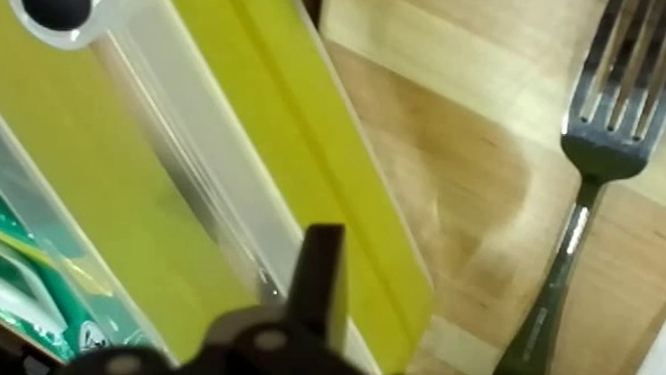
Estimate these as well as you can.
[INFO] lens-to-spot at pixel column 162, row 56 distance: 8.9 inches
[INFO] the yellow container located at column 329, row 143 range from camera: 9.7 inches
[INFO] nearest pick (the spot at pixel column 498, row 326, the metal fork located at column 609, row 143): the metal fork located at column 609, row 143
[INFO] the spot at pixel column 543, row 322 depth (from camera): 11.5 inches
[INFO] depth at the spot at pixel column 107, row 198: 12.8 inches
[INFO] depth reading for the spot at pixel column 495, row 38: 9.2 inches
